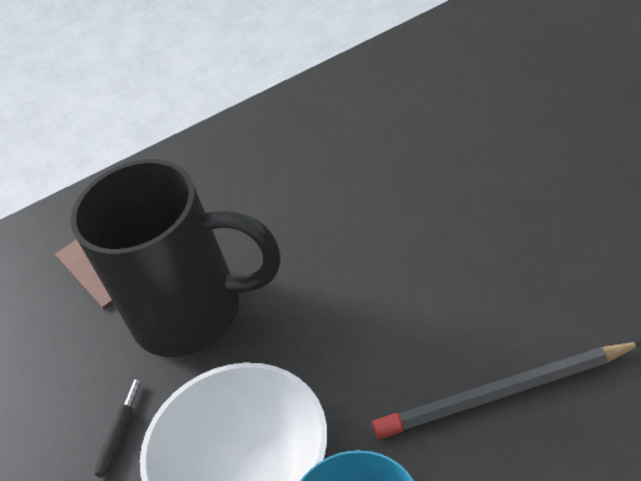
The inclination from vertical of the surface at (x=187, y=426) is 38 deg.
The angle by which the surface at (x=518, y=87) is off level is 0 deg.
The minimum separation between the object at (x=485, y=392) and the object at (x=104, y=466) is 13.7 cm.
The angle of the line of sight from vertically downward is 43 deg.
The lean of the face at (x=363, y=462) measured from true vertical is 5 deg.
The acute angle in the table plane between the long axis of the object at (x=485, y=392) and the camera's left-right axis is 14 deg.
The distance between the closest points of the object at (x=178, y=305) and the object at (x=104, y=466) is 2.1 cm.
